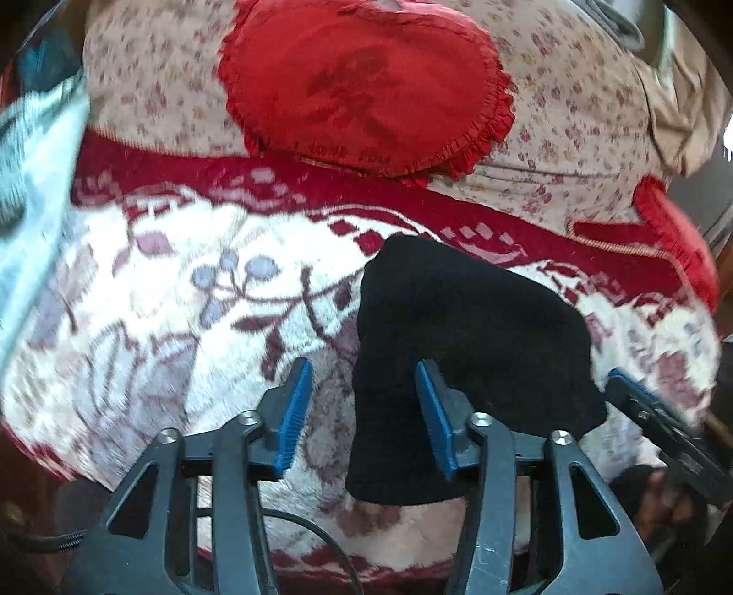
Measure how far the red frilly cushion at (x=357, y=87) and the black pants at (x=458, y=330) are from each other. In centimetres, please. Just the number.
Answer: 30.9
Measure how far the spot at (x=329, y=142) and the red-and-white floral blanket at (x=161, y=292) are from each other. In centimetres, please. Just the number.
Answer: 27.9
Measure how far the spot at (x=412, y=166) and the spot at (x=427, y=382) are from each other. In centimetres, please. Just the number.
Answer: 35.3
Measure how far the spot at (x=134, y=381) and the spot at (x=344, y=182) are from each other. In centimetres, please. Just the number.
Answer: 29.9
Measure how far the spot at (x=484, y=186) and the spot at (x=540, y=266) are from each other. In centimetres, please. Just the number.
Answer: 21.8
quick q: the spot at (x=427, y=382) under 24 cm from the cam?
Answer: Yes.
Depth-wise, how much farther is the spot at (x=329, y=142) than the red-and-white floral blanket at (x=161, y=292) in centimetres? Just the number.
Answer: 14.6
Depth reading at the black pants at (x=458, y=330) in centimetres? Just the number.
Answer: 15.1
